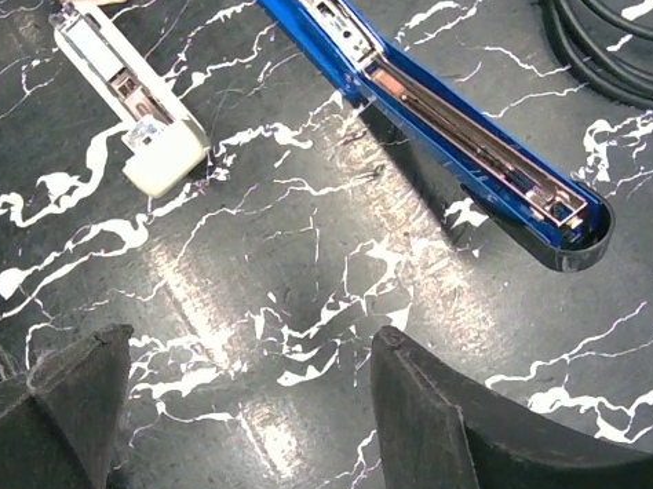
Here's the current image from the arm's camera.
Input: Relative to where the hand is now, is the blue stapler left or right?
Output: Right.
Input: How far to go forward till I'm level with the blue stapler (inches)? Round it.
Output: 3 in.
